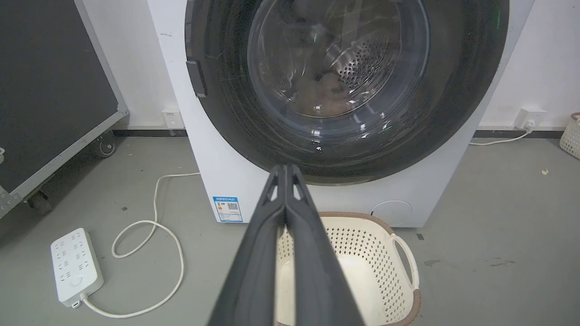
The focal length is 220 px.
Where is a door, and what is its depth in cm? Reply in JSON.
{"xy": [236, 127], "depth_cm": 43.9}
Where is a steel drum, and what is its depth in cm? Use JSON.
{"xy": [357, 67], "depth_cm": 42.2}
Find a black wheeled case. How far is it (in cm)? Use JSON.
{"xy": [45, 91], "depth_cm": 69.5}
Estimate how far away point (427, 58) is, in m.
0.36
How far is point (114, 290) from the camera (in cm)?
55.4
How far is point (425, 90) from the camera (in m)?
0.38
